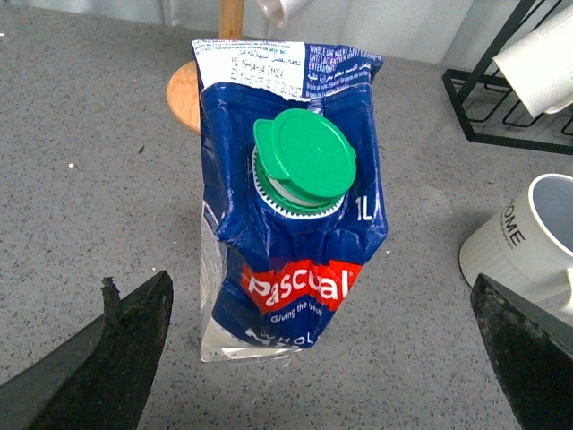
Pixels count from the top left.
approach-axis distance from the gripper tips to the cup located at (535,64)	30.4 cm
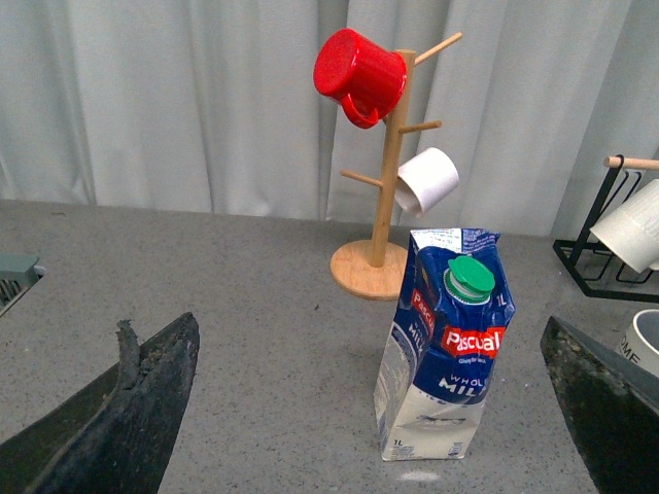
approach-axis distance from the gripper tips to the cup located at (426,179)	40.5 cm
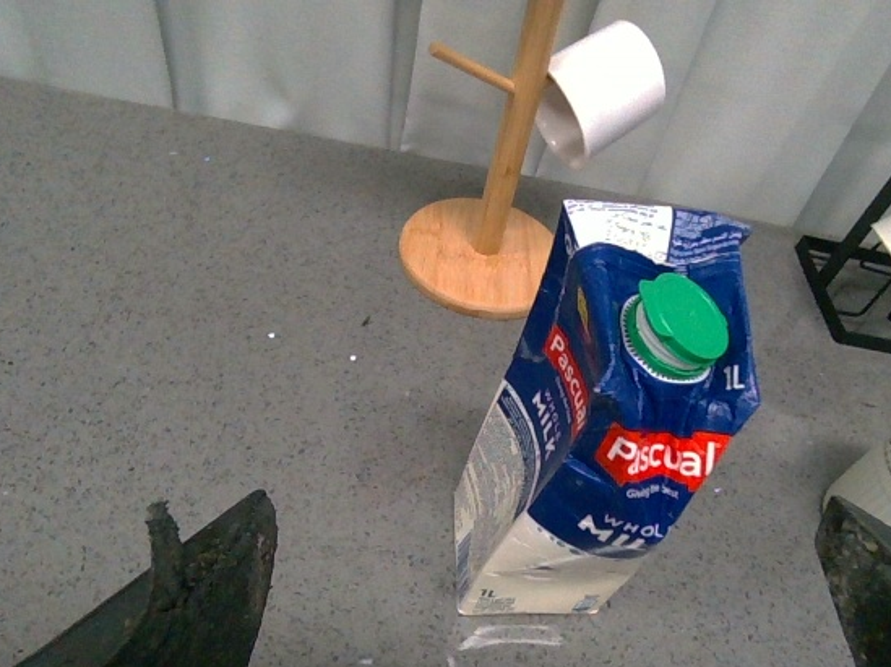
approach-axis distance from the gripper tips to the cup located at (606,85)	36.1 cm
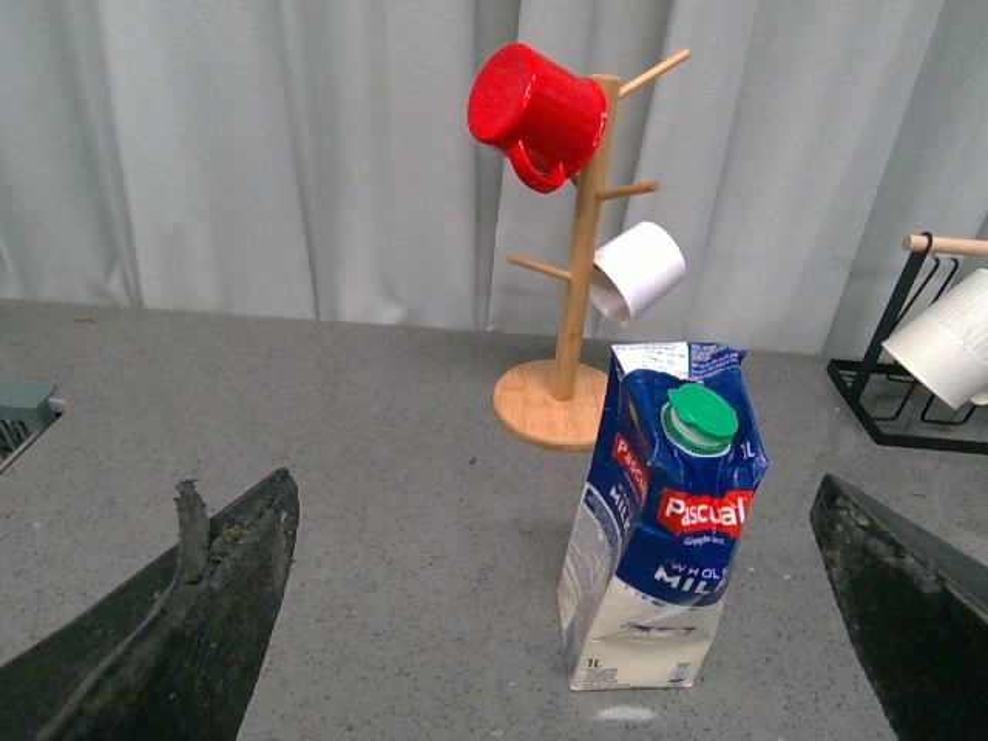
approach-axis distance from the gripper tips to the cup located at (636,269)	40.5 cm
